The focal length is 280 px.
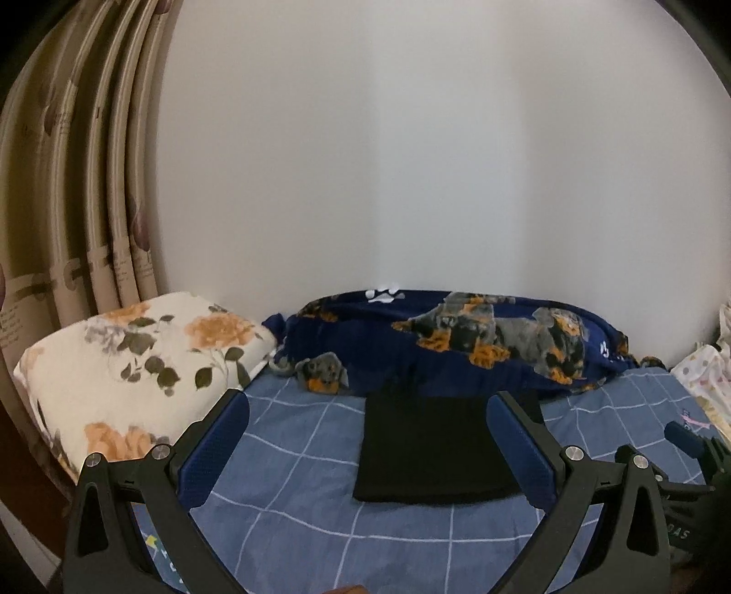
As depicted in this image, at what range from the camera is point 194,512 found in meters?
0.254

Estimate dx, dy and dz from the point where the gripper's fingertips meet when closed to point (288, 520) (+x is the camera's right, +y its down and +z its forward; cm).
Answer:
(-10.0, 23.4, 14.2)

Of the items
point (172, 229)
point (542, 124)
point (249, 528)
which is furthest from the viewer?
point (172, 229)

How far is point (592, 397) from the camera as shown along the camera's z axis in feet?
1.417

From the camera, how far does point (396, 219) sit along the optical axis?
1.942ft

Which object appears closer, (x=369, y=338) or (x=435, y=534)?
(x=435, y=534)

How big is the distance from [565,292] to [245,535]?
2.585ft

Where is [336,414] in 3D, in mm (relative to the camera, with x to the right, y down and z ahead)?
(-55, 188, 476)

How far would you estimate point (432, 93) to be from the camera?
474 mm

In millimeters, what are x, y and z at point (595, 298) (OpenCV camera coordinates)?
(592, -28, 549)

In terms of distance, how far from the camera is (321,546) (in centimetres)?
24.2

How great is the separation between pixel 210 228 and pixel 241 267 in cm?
15.1

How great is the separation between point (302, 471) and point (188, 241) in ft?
2.314

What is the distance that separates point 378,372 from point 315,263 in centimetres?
30.7

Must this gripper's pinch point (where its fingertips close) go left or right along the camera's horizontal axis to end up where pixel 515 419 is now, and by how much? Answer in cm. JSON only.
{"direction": "right", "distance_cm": 5.3}

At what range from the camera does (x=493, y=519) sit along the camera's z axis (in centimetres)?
25.8

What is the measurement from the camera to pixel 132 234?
0.603m

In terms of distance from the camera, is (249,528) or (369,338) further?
(369,338)

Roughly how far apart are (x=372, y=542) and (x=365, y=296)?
19.59 inches

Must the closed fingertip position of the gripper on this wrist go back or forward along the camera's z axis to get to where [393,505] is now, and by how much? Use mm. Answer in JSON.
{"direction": "forward", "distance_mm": 171}

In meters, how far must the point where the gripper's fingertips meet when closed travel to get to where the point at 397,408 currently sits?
0.368

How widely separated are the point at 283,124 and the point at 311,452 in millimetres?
698

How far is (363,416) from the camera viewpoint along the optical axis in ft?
1.546

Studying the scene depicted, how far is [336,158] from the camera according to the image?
56.5 centimetres

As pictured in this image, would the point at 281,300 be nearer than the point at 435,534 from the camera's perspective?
No

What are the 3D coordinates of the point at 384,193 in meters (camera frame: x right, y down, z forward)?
(0.038, -0.254, 0.576)

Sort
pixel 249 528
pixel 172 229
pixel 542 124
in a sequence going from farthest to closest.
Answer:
pixel 172 229, pixel 542 124, pixel 249 528
